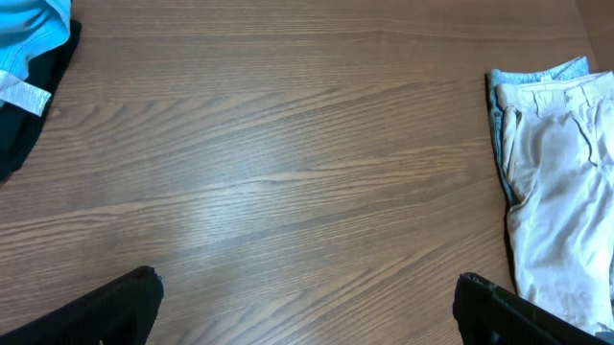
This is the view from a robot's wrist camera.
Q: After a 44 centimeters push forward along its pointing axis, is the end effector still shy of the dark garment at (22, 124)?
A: No.
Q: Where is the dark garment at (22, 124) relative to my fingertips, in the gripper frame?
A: The gripper should go 28.8 centimeters to the left, 2.0 centimeters down and 22.9 centimeters forward.
